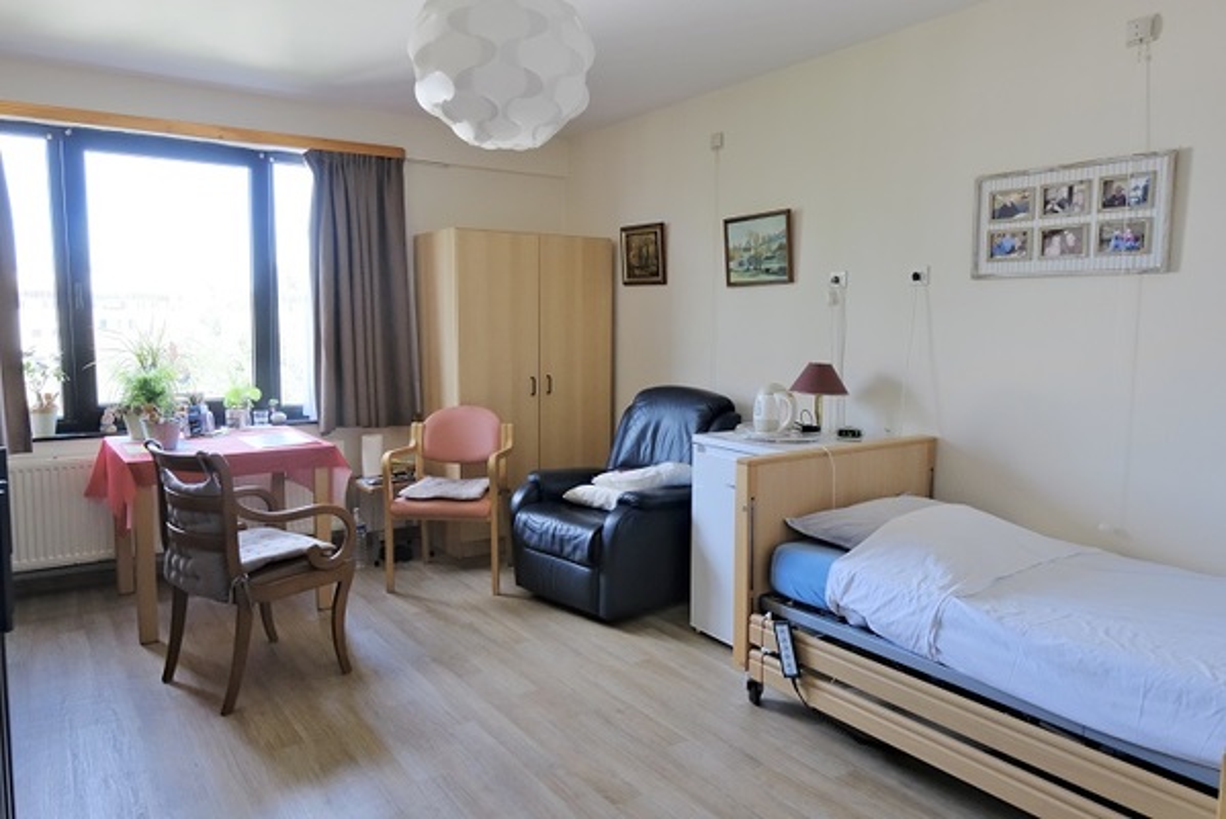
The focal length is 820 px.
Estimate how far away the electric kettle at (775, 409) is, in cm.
340.1
